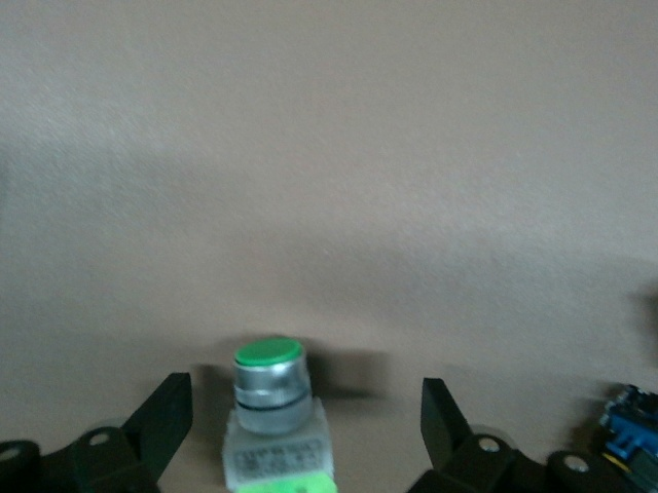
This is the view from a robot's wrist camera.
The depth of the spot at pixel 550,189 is 169 mm.
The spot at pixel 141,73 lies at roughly 142 mm from the camera.
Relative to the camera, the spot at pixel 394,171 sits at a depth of 159 mm.
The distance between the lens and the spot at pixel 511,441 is 178 mm.
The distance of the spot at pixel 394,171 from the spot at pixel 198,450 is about 137 mm.
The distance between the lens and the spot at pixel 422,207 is 162 mm.
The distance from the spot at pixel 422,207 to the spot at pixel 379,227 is 19 mm.
